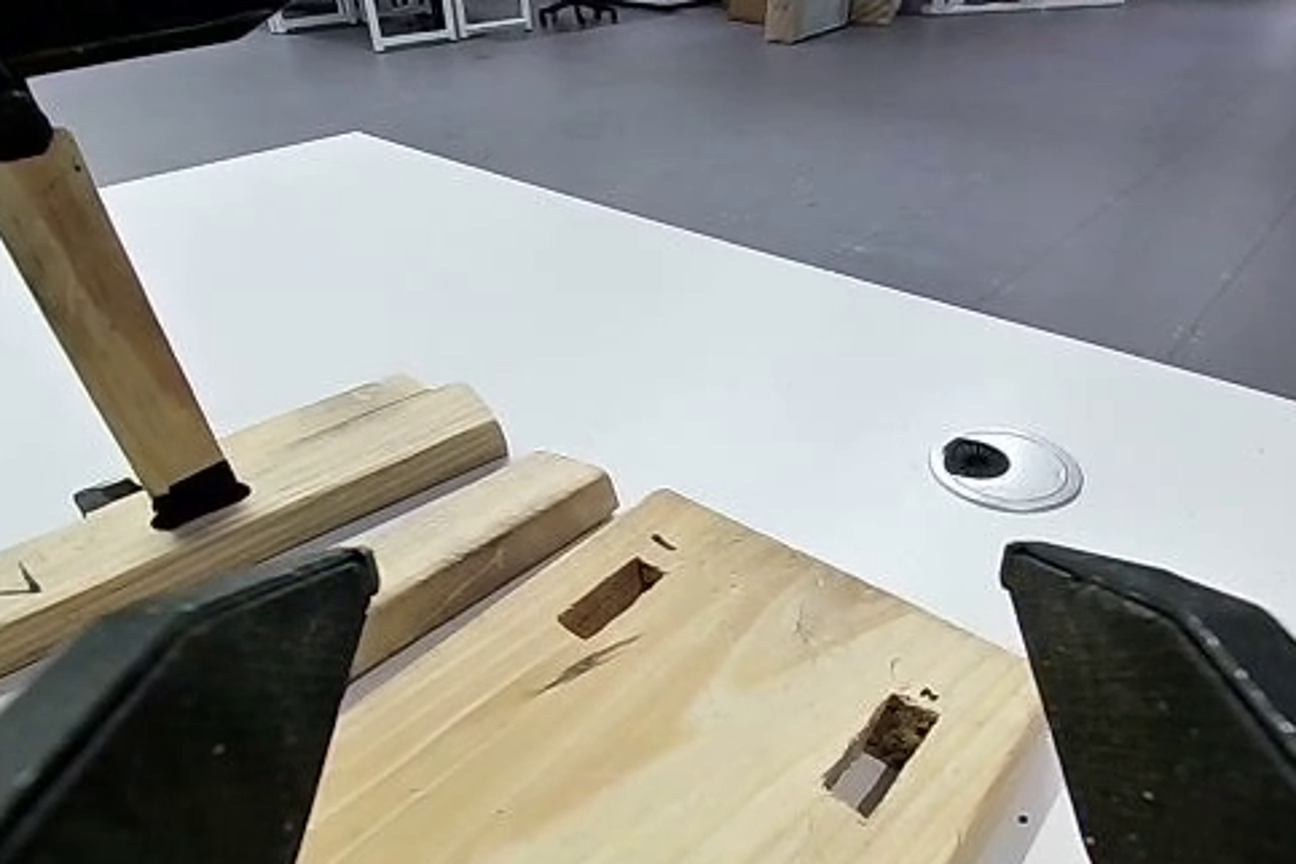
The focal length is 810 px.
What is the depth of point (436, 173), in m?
0.662
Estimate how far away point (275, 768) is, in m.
0.077
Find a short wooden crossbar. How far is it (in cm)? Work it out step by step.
Pixel: (108, 326)
Opposite edges: (21, 161), (196, 511)
Size in the image = √((196 − 21)² + (511 − 161)²) = 391 px
Physical size ≈ 11.3 cm
Distance from the camera = focal length × physical size / size in the image = 810 × 11.3 / 391 = 23.4 cm
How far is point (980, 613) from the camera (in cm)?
26.0
